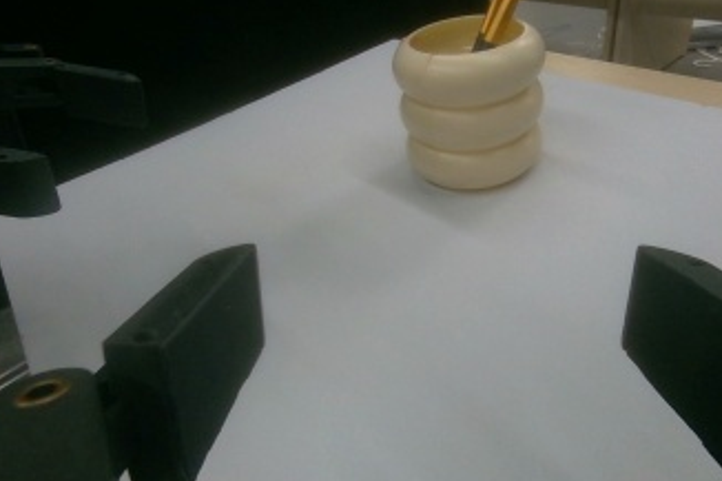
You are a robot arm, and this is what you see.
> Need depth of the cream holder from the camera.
approximately 30.0 centimetres
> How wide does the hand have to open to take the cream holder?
approximately 9.6 centimetres
